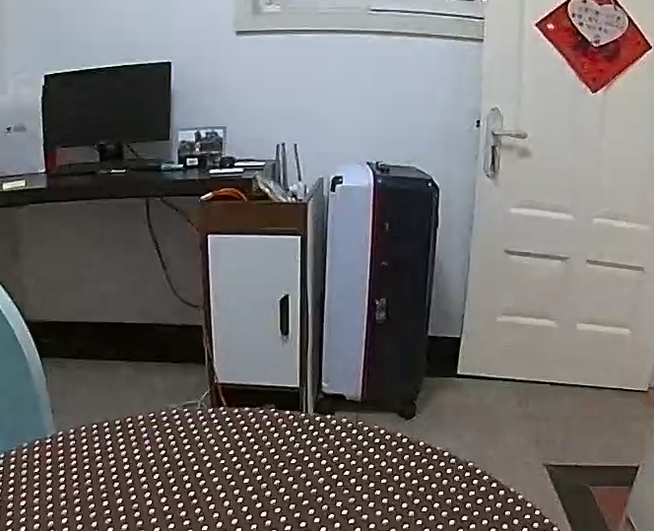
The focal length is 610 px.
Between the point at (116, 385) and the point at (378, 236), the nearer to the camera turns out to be the point at (378, 236).
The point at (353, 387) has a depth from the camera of 6.4ft.
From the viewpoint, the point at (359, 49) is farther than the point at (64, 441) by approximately 5.2ft.
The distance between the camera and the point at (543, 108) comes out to 6.6ft.
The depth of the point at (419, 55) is 6.9ft.
